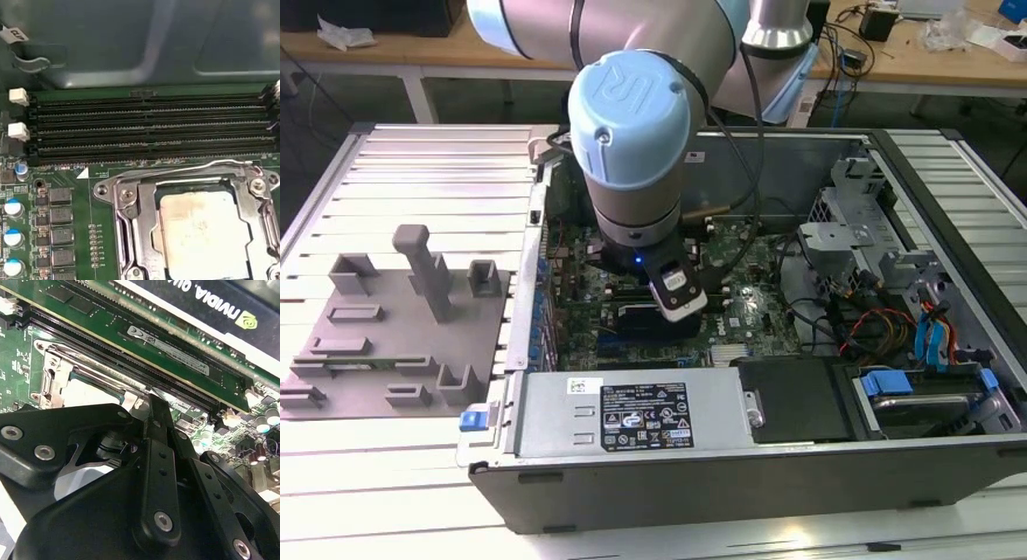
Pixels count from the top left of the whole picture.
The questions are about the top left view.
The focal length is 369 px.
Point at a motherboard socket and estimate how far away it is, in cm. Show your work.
Pixel: (200, 240)
Edges: (117, 249), (278, 230)
Apparent span = √((278 - 117)² + (249 - 230)²) = 162 px
True span ≈ 8.4 cm
Distance from the camera = focal length · true span / apparent span = 369 · 8.4 / 162 = 19.1 cm
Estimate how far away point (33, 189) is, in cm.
19.4
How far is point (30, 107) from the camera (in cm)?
19.8
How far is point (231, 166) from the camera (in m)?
0.203
